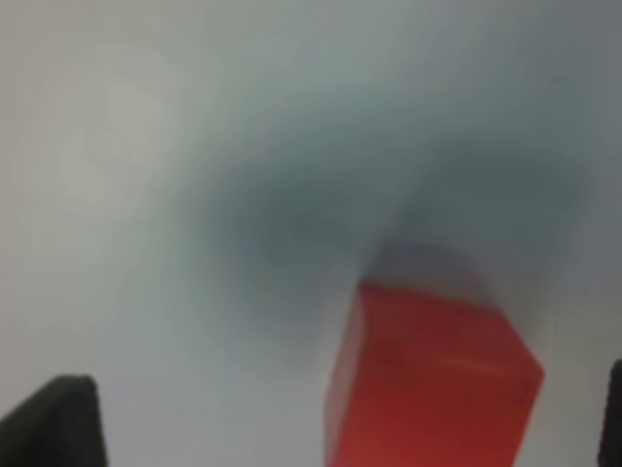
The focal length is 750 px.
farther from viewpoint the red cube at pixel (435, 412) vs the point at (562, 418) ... point at (562, 418)
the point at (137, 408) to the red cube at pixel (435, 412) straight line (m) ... 0.09
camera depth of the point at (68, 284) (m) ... 0.20
